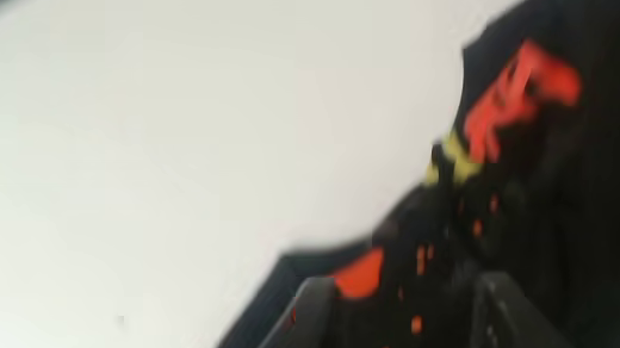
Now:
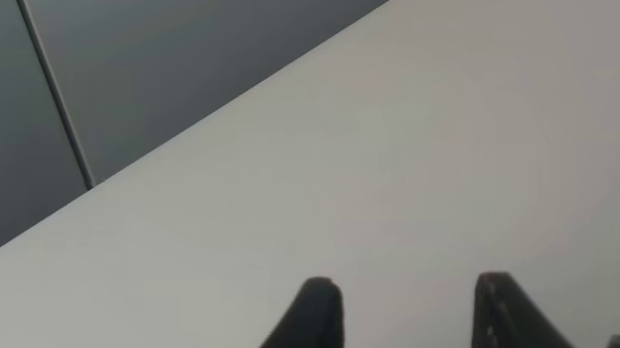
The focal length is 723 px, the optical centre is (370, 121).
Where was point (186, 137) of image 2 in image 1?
out of view
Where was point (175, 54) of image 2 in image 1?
out of view
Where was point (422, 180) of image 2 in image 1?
out of view
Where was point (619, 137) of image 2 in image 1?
out of view
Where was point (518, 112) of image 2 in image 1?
out of view
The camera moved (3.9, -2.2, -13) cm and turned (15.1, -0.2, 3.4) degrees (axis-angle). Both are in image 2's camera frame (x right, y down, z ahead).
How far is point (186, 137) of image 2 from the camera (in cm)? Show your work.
In image 1: out of view, so can't triangulate
Estimated depth ≈ 57.3 cm
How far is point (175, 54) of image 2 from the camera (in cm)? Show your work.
In image 1: out of view, so can't triangulate
Estimated depth ≈ 73.1 cm
